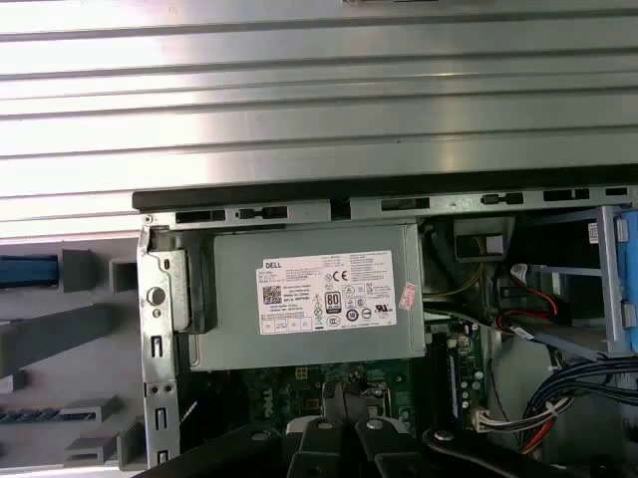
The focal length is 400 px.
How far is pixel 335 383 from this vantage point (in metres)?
0.36

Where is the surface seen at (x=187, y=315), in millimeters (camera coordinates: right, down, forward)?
(-70, 38, 209)

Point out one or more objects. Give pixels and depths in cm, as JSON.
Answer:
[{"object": "power supply", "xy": [309, 299], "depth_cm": 22.2}]

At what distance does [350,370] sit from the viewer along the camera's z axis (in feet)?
1.19

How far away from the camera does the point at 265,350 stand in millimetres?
221

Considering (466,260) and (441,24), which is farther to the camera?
(441,24)

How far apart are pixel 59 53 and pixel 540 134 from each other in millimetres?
479

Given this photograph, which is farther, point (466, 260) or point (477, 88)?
point (477, 88)

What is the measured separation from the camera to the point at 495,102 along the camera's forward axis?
1.272 ft

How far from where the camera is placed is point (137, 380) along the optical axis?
1.203ft

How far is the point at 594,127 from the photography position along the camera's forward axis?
389mm

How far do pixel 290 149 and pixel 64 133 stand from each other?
0.22 meters

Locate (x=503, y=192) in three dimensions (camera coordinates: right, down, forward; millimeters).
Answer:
(102, -28, 217)

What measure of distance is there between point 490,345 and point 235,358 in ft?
0.85

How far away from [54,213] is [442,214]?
360 mm

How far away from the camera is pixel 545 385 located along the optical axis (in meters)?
0.32

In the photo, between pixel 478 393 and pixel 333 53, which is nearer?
pixel 478 393

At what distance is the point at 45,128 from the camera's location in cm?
37.8
